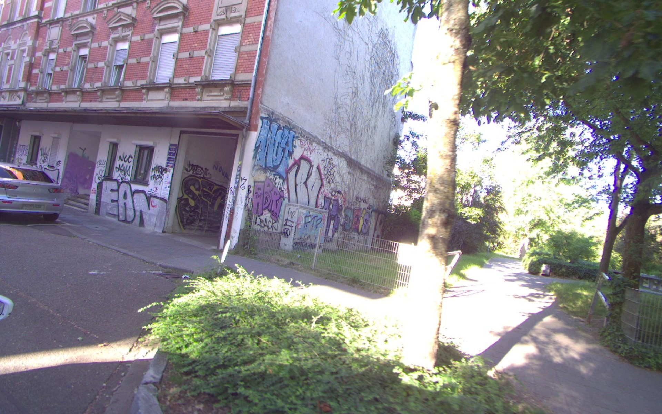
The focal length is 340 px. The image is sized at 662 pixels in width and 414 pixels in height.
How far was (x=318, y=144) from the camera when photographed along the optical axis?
12.5 m

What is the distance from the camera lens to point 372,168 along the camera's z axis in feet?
57.2

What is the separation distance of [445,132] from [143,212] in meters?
11.5

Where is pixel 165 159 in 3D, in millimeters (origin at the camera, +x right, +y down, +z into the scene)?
(-5614, -1842, 11431)

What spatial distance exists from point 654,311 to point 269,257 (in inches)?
369

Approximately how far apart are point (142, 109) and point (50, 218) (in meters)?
4.49

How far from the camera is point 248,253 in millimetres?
9522

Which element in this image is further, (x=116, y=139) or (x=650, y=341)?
(x=116, y=139)

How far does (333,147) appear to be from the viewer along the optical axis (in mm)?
13693

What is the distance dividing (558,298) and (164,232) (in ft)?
43.8

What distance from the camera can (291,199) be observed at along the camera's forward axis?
11.6 metres

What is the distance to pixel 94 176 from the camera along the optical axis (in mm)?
13332

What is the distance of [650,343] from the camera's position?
6095 mm

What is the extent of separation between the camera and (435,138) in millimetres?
2989

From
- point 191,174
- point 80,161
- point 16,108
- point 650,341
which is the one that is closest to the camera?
point 650,341

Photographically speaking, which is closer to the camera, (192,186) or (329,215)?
(192,186)

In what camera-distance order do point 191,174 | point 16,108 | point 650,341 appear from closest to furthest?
point 650,341
point 191,174
point 16,108

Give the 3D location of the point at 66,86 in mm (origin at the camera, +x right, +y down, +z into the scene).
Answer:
(-11752, -5500, 15034)

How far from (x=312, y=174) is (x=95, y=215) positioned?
8.59 meters

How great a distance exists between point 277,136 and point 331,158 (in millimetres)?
3520

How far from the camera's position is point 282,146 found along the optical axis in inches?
422

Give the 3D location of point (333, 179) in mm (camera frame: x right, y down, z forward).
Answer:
(57, -1450, 13912)

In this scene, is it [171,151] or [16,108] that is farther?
[16,108]
